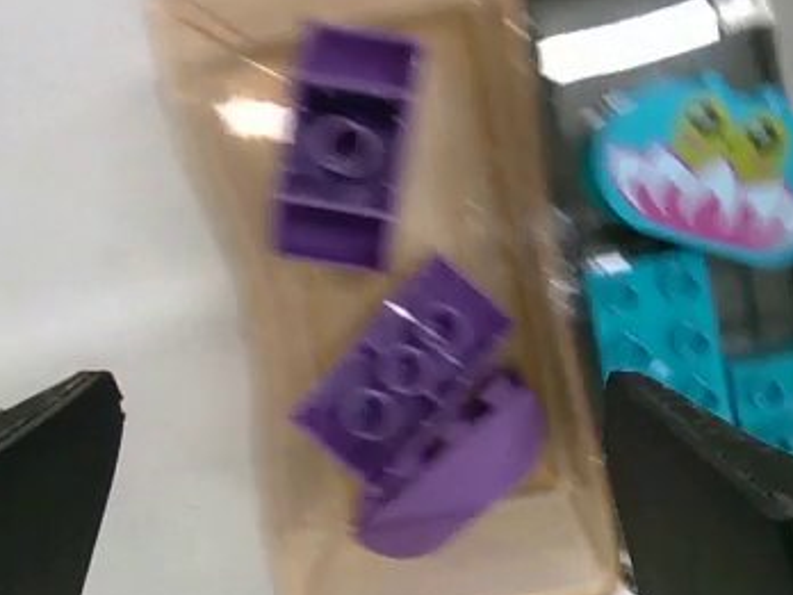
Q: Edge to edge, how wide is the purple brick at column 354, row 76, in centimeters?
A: 2.6
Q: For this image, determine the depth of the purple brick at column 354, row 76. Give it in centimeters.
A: 21.8
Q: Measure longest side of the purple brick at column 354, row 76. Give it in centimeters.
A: 5.8
